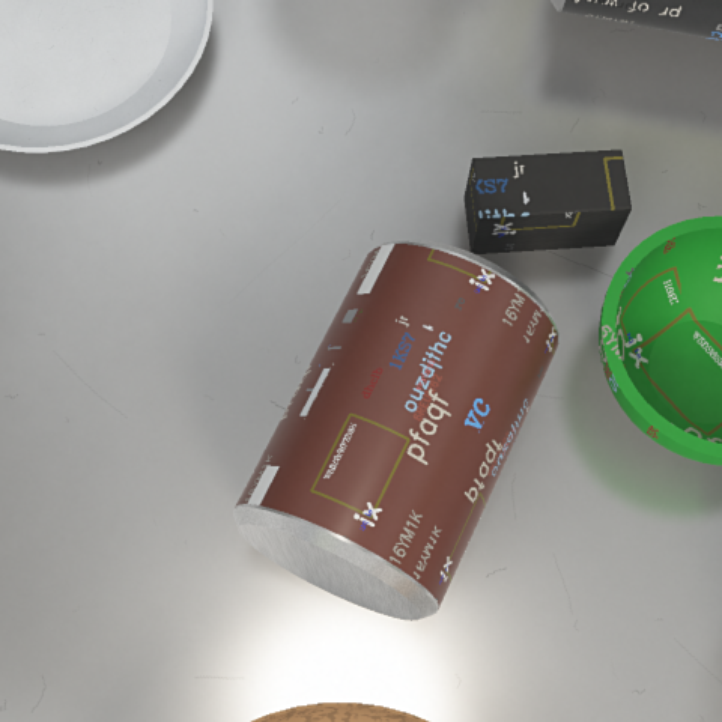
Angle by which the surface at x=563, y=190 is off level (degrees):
0
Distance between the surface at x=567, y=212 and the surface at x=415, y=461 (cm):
12.8
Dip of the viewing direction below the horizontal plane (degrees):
69
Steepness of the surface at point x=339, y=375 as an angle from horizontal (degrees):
38
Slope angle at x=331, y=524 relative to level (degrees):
3
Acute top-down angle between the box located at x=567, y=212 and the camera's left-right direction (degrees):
5
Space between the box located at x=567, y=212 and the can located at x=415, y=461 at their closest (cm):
3.2
